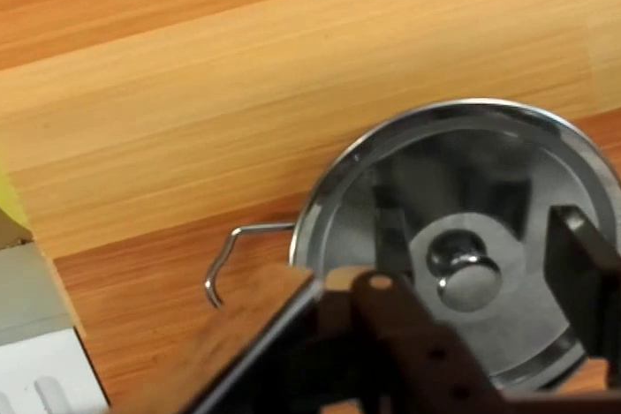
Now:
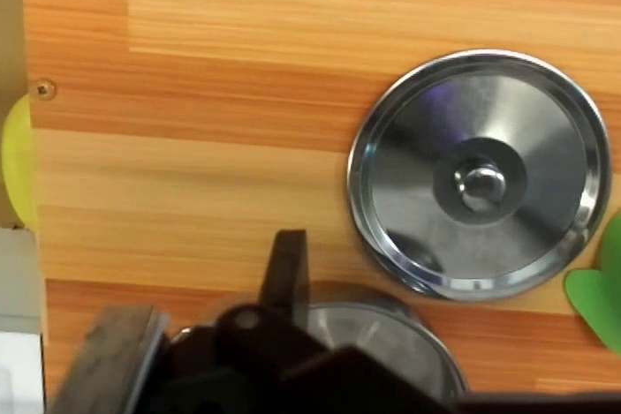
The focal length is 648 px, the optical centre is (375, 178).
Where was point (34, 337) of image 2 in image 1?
[67, 333]
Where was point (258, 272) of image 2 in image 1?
[294, 167]
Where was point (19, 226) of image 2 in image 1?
[27, 238]
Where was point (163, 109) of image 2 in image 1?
[107, 0]
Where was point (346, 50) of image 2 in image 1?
out of view
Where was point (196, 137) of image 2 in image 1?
[159, 22]
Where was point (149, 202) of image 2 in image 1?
[135, 125]
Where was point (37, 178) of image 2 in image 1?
out of view
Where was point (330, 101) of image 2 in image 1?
out of view
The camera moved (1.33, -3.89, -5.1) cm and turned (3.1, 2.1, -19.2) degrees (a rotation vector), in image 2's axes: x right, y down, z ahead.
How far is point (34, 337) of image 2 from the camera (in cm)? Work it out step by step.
In image 1: (67, 333)
Lens distortion: small
Corrected for the turn = (67, 333) rotated by (-3.1, -2.1, 19.2) degrees = (-7, 255)
Shift in y = 255 - 337 = -82 px
Pixels from centre = 255 - 178 = 77 px
Depth = (focal length · move down - pixels from centre · move ahead) / shift = (648 · (-3.89) - 77 · (-5.1)) / (-82) = (-2520.72 - (-392.7)) / (-82) = -2128.02 / (-82) = 26.0 cm
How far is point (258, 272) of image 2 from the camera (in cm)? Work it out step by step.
In image 1: (294, 167)
Lens distortion: small
Corrected for the turn = (294, 167) rotated by (-3.1, -2.1, 19.2) degrees = (273, 171)
Shift in y = 171 - 272 = -101 px
Pixels from centre = 171 - 178 = -7 px
Depth = (focal length · move down - pixels from centre · move ahead) / shift = (648 · (-3.89) - (-7) · (-5.1)) / (-101) = (-2520.72 - 35.7) / (-101) = -2556.42 / (-101) = 25.3 cm
